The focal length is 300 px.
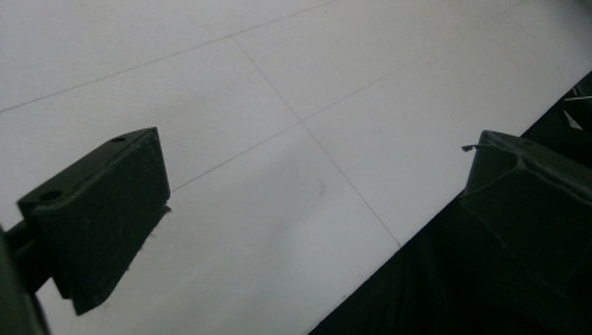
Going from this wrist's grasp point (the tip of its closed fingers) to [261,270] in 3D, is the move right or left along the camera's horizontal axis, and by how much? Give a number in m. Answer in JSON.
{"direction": "left", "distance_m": 0.024}

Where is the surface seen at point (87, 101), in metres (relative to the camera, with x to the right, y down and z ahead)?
(-0.128, -0.041, 0.185)

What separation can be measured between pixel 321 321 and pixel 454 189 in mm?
137

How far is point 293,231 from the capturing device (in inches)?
7.12

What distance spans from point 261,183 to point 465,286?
144 millimetres

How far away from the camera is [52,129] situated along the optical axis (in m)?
0.173

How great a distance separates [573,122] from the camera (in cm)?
29.8

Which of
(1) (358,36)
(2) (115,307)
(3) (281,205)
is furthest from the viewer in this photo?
(1) (358,36)

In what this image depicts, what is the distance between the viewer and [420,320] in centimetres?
17.8

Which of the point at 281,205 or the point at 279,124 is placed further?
the point at 279,124

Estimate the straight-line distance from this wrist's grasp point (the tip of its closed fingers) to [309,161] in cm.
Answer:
9.6

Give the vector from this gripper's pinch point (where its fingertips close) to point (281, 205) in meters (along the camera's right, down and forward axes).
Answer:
(-0.014, 0.028, 0.078)

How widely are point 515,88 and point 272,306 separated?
302 millimetres

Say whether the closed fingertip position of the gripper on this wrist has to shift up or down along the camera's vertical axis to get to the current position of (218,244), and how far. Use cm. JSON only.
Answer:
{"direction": "down", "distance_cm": 4.7}

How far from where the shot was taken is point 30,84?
0.181m

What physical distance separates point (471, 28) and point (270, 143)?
0.868ft

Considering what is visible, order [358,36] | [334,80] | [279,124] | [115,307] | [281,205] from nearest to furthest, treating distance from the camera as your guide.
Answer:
[115,307], [281,205], [279,124], [334,80], [358,36]

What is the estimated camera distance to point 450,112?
256mm

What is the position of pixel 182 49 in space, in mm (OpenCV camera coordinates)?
(-82, -86, 218)

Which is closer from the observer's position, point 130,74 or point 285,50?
point 130,74

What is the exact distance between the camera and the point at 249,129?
0.667 ft

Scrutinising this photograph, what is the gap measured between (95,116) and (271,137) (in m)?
0.108

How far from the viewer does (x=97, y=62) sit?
0.198 meters

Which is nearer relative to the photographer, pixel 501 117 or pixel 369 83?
pixel 369 83

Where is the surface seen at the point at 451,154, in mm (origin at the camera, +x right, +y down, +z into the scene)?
(122, -11, 236)

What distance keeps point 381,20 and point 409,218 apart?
0.632 ft

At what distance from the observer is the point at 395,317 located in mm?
175
